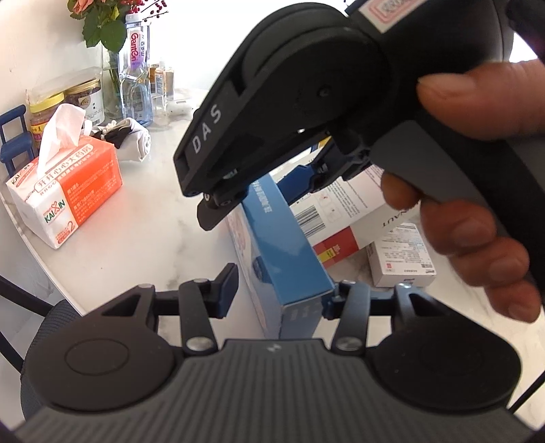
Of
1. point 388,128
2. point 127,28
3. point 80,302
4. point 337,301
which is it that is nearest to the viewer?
point 388,128

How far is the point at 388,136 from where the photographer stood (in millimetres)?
69

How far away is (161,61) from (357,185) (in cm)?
47.0

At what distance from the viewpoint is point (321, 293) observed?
0.326ft

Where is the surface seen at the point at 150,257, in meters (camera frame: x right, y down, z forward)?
(-0.115, 0.044, 0.214)

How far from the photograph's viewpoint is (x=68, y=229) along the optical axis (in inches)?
8.02

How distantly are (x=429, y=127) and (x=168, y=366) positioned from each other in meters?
0.090

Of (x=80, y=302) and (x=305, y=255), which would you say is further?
(x=80, y=302)

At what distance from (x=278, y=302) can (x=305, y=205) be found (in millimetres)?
125

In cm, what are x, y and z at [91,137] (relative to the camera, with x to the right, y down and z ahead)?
(-22.4, -9.1, 24.4)

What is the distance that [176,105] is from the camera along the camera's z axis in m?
0.459

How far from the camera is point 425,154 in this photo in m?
0.061

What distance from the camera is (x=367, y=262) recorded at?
0.242 metres

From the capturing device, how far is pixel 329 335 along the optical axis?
18.1 centimetres

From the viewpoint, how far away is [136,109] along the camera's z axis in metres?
0.393

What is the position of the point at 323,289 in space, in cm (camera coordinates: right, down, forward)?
(2.0, 3.3, 10.0)

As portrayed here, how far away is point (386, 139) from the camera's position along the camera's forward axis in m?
0.070

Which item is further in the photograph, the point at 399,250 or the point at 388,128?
the point at 399,250

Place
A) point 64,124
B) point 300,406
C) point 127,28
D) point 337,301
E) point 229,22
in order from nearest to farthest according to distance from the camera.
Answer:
point 300,406
point 337,301
point 64,124
point 127,28
point 229,22

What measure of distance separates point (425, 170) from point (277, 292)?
72mm

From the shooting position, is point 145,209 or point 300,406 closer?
point 300,406

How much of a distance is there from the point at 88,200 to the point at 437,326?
30.8 centimetres

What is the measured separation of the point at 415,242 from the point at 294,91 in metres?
0.238
